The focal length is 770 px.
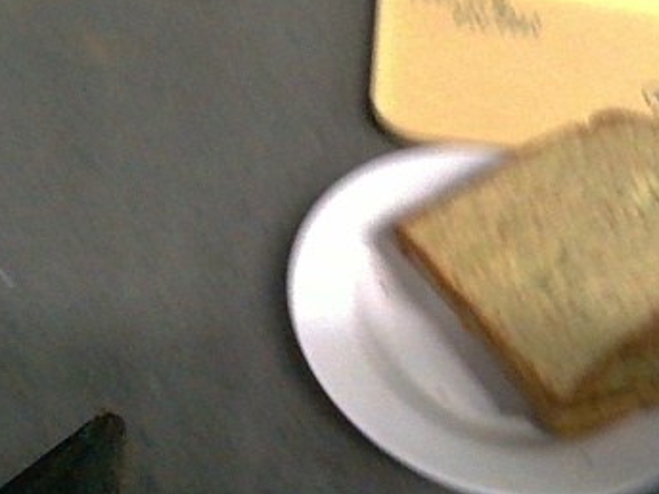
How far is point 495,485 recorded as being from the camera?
0.29 meters

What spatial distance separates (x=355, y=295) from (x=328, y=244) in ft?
0.09

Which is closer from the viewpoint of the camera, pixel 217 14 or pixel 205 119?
pixel 205 119

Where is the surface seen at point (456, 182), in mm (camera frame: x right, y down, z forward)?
(68, -34, 408)

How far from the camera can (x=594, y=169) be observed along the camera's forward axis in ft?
1.18

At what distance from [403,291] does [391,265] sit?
0.02 meters

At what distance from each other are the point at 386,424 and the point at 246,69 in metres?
0.28

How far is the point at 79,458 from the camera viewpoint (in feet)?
0.29

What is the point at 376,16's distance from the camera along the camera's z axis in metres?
0.56

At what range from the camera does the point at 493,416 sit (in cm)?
32.7

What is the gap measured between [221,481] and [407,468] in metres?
0.07

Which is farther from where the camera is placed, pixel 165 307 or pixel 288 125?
pixel 288 125

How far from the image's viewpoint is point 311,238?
36.7 centimetres

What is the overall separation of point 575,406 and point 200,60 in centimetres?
32.6

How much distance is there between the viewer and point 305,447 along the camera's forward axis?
1.024 feet

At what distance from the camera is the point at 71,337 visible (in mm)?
343

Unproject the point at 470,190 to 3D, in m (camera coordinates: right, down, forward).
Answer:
(0.066, -0.026, 0.357)

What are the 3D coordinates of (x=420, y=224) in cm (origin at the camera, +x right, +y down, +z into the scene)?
(4.2, -1.0, 34.7)

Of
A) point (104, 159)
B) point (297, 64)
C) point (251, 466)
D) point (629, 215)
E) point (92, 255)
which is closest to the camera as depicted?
point (251, 466)

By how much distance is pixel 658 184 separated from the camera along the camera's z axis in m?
0.35

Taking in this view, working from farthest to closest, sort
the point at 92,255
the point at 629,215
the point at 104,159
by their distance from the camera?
the point at 104,159, the point at 92,255, the point at 629,215

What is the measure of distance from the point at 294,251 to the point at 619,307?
0.16 m

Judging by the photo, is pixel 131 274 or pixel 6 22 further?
pixel 6 22
